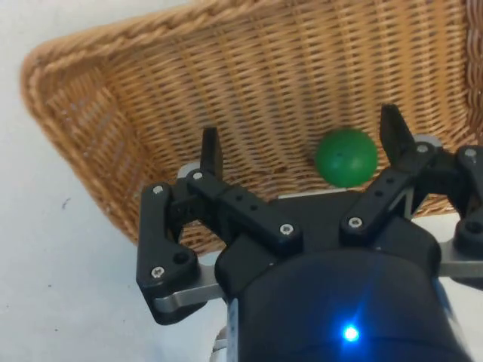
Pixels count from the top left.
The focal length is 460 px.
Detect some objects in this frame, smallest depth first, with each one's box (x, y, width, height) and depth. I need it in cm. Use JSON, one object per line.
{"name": "green ball", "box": [315, 129, 63, 58], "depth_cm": 32.2}
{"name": "brown wicker basket", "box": [21, 0, 462, 242], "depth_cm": 32.8}

